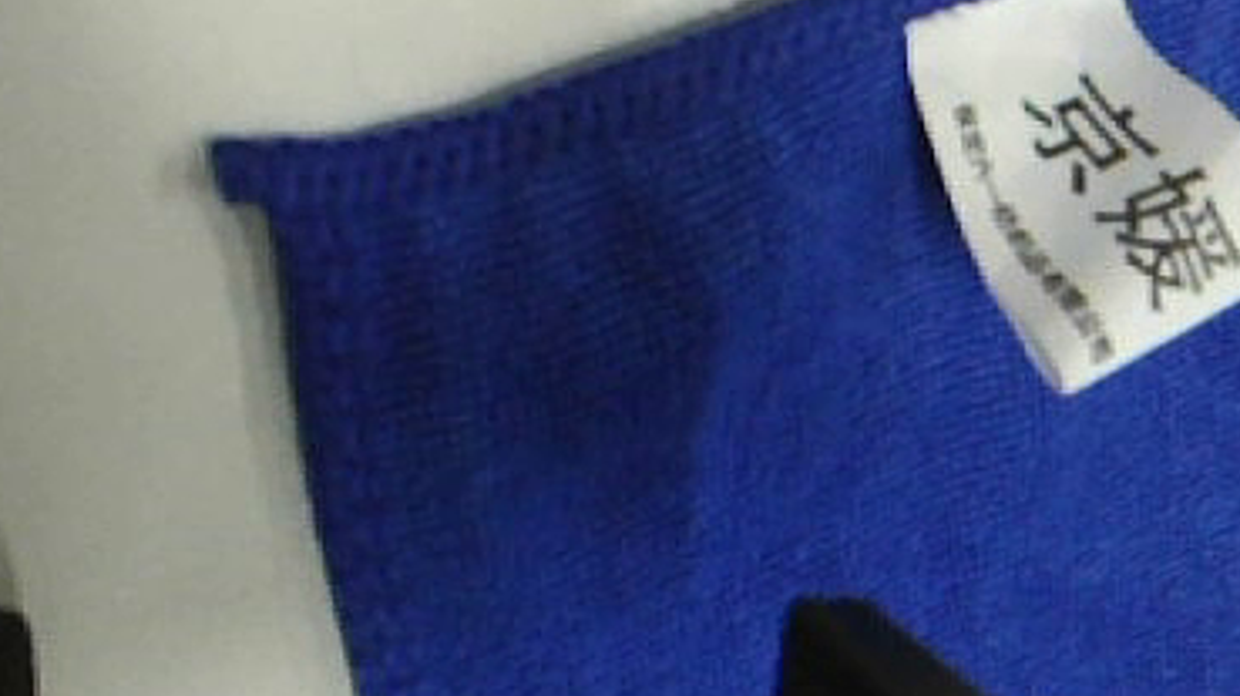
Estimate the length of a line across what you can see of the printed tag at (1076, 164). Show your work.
True size ≈ 2.4 cm
Opposite edges: (964, 221), (1210, 97)
Size in the image = sqrt((1210 - 964)^2 + (221 - 97)^2) = 275 px
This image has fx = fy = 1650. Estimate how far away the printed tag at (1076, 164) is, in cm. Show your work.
Depth = focal length * true size / size in the image = 1650 * 2.4 / 275 = 14.4 cm
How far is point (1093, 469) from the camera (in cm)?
16.9
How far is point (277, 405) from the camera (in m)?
0.130
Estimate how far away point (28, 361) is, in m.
0.120
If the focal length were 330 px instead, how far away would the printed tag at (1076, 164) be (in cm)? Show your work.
Depth = focal length * true size / size in the image = 330 * 2.4 / 275 = 2.9 cm
